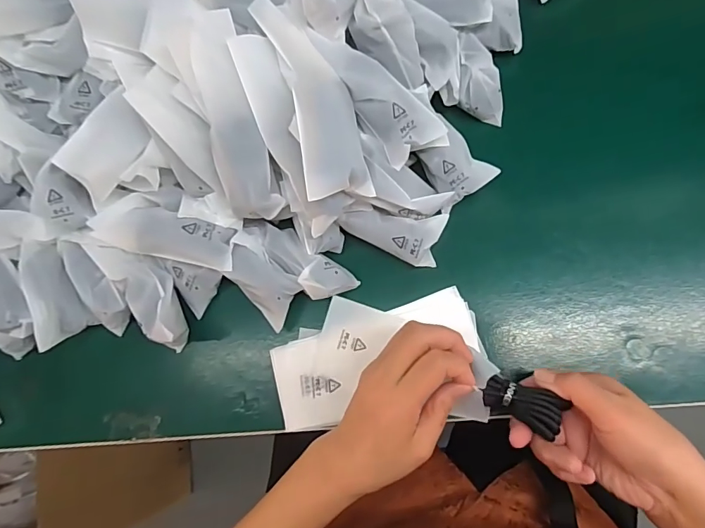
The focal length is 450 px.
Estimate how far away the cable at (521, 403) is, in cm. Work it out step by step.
Opposite edges: (481, 388), (560, 427)
Physical size: about 6.3 cm
Apparent size = sqrt((560 - 481)^2 + (427 - 388)^2) = 88 px
Depth = focal length * physical size / apparent size = 450 * 6.3 / 88 = 32.2 cm
